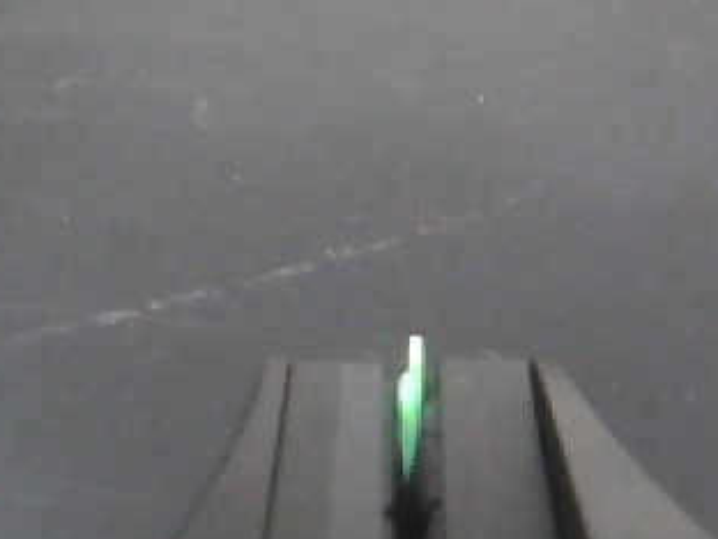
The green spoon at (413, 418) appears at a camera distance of 11.1 centimeters.
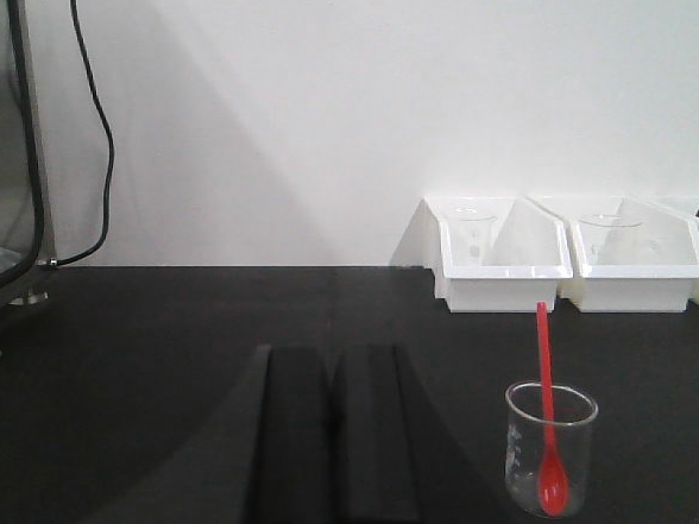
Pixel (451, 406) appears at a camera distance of 53.0 centimeters.
